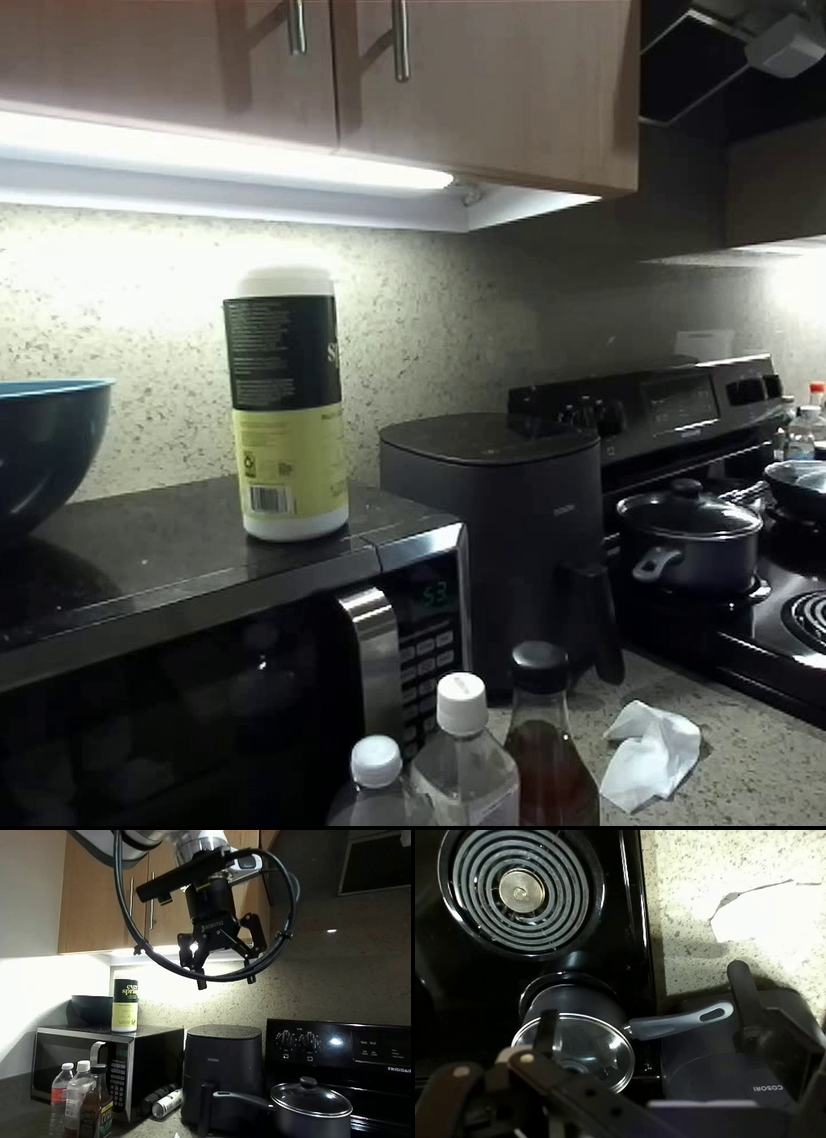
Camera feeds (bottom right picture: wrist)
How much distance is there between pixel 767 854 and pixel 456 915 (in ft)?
1.48

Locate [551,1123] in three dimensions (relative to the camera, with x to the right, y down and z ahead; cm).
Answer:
(-1.8, 3.6, 9.4)

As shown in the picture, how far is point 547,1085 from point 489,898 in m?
0.46

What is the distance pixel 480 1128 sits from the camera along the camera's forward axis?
10.8 centimetres

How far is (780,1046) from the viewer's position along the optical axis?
0.481 ft

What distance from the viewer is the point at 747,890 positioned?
56.0 centimetres

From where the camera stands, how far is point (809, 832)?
511 mm

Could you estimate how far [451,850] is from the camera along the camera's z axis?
0.47 metres

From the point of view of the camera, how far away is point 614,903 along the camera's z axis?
0.51 metres

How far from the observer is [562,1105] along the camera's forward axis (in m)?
0.09

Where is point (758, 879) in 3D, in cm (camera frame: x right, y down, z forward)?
(19.8, -15.1, 55.0)

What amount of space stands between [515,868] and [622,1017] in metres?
0.27

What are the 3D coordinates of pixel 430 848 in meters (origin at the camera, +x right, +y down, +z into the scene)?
(-0.256, -0.183, 0.479)

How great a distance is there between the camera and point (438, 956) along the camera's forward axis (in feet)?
1.90

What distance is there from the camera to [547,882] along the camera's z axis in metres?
0.48

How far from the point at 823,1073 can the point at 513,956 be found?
51.0cm

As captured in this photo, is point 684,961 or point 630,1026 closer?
point 630,1026

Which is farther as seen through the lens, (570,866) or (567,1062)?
(567,1062)

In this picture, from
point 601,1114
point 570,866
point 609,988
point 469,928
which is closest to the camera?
point 601,1114

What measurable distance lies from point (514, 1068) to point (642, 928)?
1.444ft

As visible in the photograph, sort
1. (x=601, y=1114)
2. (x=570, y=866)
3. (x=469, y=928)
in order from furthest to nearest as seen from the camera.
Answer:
(x=469, y=928)
(x=570, y=866)
(x=601, y=1114)

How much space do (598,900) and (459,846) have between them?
0.20 meters
